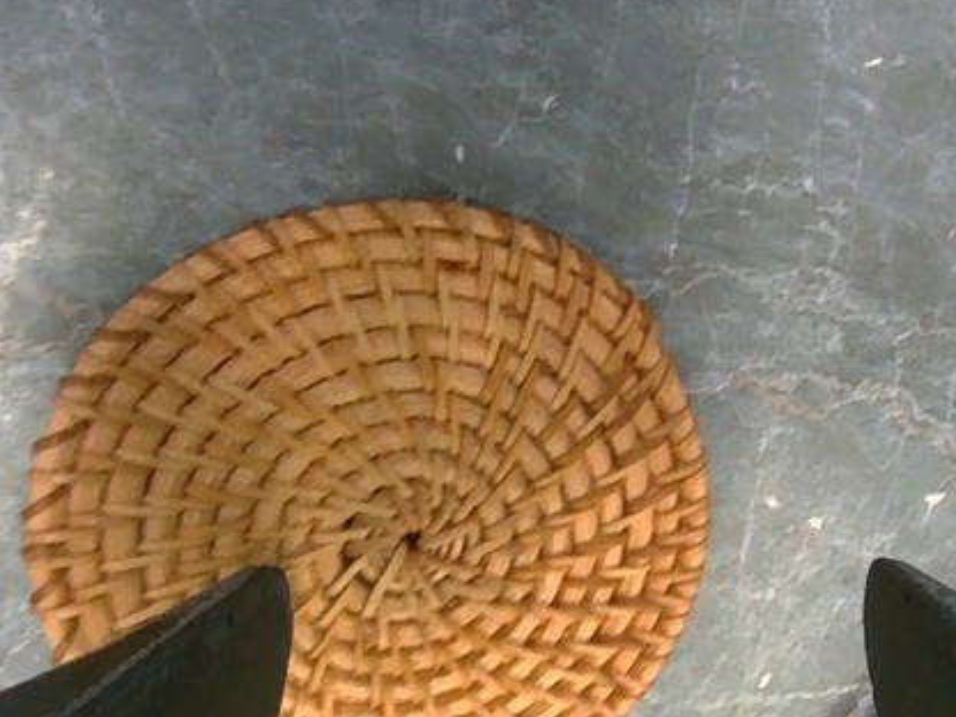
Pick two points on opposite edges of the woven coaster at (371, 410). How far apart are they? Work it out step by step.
Physical size ≈ 10.6 cm
Edges: (131, 299), (627, 709)
Apparent size = √((627 − 131)² + (709 − 299)²) = 644 px
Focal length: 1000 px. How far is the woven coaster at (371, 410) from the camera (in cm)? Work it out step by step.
Depth = focal length × physical size ÷ apparent size = 1000 × 10.6 ÷ 644 = 16.5 cm
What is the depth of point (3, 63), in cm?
12.9
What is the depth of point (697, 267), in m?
0.167
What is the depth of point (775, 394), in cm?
17.8
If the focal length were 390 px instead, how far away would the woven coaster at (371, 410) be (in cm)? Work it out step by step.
Depth = focal length × physical size ÷ apparent size = 390 × 10.6 ÷ 644 = 6.4 cm
